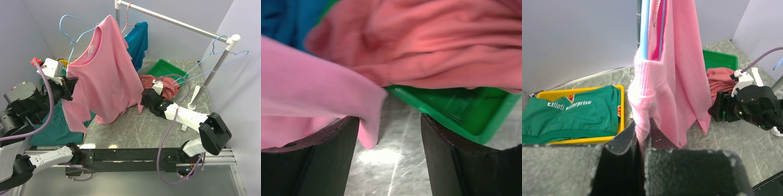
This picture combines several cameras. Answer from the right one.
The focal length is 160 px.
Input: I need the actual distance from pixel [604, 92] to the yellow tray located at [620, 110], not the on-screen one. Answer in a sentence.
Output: The distance from pixel [604, 92] to the yellow tray located at [620, 110] is 11.1 cm.
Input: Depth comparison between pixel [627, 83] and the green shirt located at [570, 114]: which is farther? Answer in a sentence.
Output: Of pixel [627, 83] and the green shirt located at [570, 114], the more distant from the viewpoint is pixel [627, 83].
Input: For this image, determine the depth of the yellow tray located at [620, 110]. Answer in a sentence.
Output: In camera coordinates, the yellow tray located at [620, 110] has a depth of 63.4 cm.
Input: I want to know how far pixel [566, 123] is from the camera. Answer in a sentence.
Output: The estimated depth of pixel [566, 123] from the camera is 60.7 cm.
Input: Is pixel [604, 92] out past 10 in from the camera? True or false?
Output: true
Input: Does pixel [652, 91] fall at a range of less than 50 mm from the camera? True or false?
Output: false
